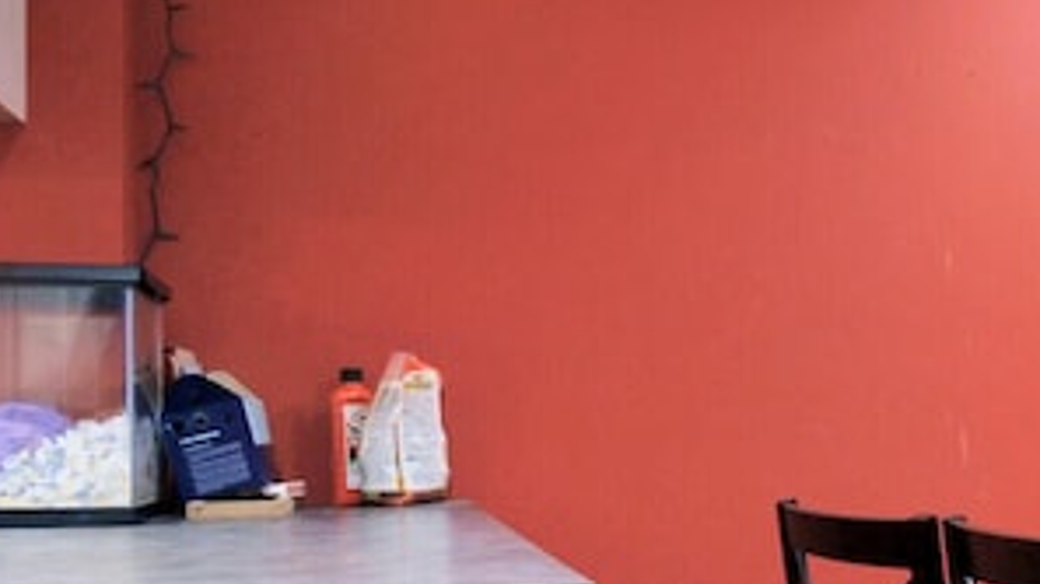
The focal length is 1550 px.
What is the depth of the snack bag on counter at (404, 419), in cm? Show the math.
Edge pixels: (397, 352), (409, 503)
Physical size ~ 21.9 cm
Apparent size = sqrt((409 - 397)**2 + (503 - 352)**2) = 151 px
Distance = focal length * physical size / apparent size = 1550 * 21.9 / 151 = 224.8 cm
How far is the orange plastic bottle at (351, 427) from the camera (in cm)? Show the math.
Edge pixels: (350, 366), (350, 506)
Physical size ~ 20.6 cm
Apparent size = 506 - 366 = 140 px
Distance = focal length * physical size / apparent size = 1550 * 20.6 / 140 = 228.1 cm
